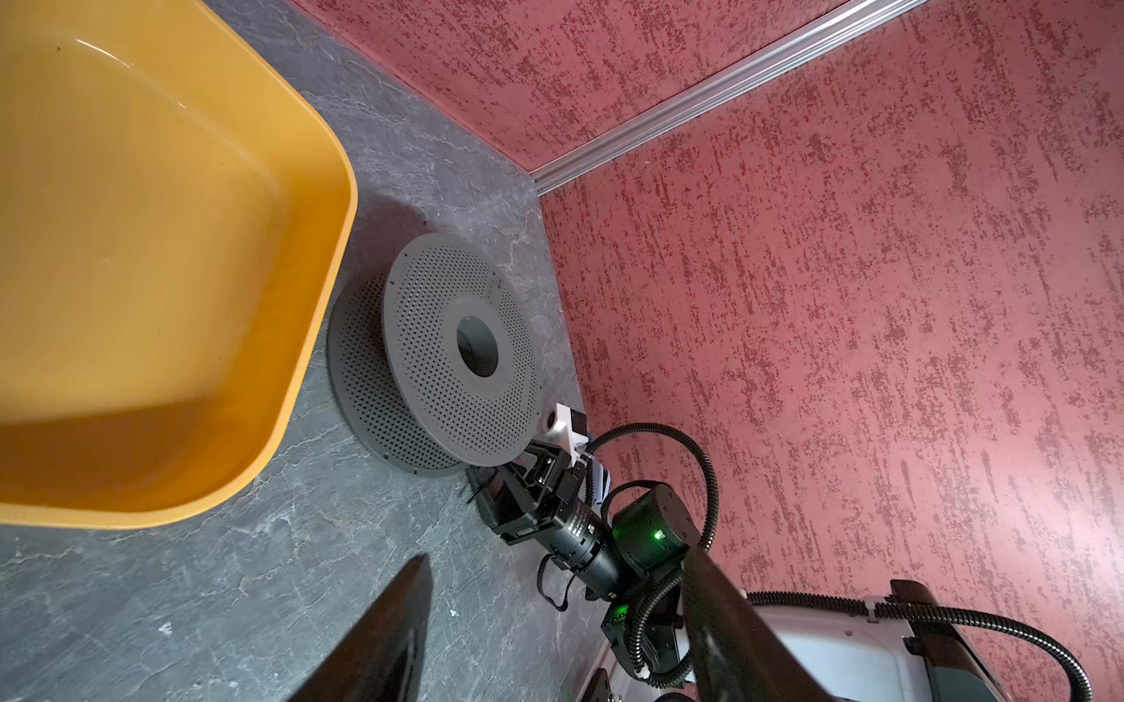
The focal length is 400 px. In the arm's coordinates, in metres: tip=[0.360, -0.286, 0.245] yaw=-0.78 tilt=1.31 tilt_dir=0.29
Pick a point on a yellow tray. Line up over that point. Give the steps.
Yellow tray: at (177, 179)
Where the gripper would land: (132, 597)
Gap right in the picture ≈ -0.070 m (measured in the arm's xy plane; from this camera angle, the point appears right of the landing spot)
Gap up in the picture ≈ 0.205 m
Picture right, in the arm's axes = (cos(yaw), sin(yaw)) = (cos(-0.78), sin(-0.78)) = (0.711, -0.703)
Picture up, in the arm's axes = (-sin(yaw), cos(yaw)) = (0.703, 0.711)
Move = gap right × picture right + gap up × picture up = -0.070 × (0.711, -0.703) + 0.205 × (0.703, 0.711) = (0.094, 0.195) m
New position = tip + move = (0.360, -0.286) + (0.094, 0.195) = (0.454, -0.091) m
Distance to move = √(0.094² + 0.195²) = 0.216 m
Lined up before moving (within 0.02 m)? 0.216 ≥ 0.02, so no
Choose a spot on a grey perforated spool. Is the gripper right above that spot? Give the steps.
Grey perforated spool: at (446, 288)
Where the gripper would land: (132, 597)
Gap right in the picture ≈ 0.098 m
Gap up in the picture ≈ 0.221 m
Picture right, in the arm's axes = (cos(yaw), sin(yaw)) = (cos(-0.78), sin(-0.78)) = (0.711, -0.703)
Picture up, in the arm's axes = (-sin(yaw), cos(yaw)) = (0.703, 0.711)
Move = gap right × picture right + gap up × picture up = 0.098 × (0.711, -0.703) + 0.221 × (0.703, 0.711) = (0.225, 0.088) m
New position = tip + move = (0.360, -0.286) + (0.225, 0.088) = (0.585, -0.198) m
Distance to move = √(0.225² + 0.088²) = 0.242 m
Lined up (within 0.02 m)? 0.242 ≥ 0.02, so no
